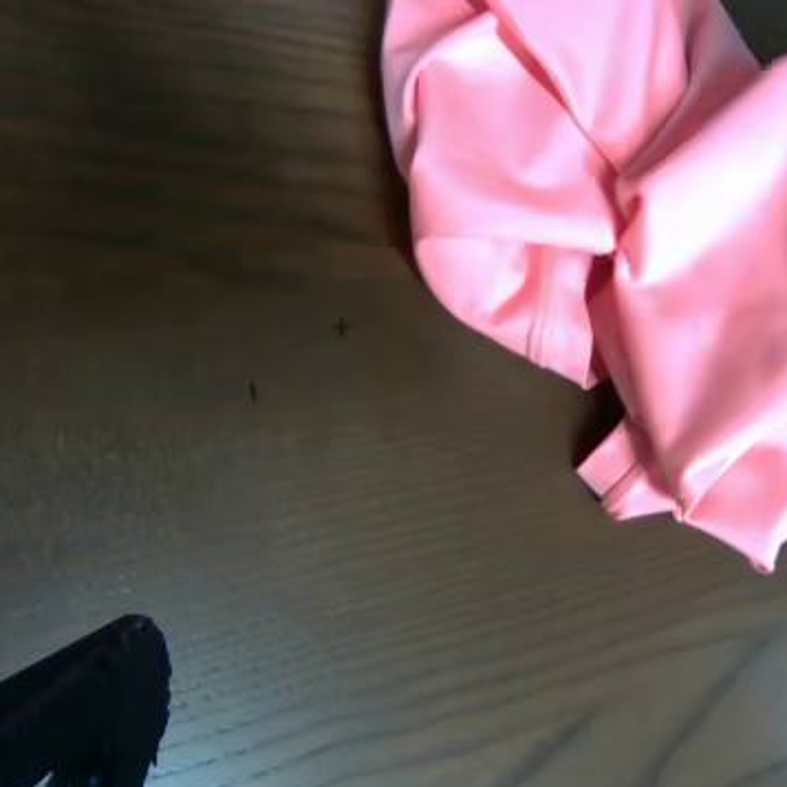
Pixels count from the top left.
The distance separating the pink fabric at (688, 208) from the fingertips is 0.207 meters.
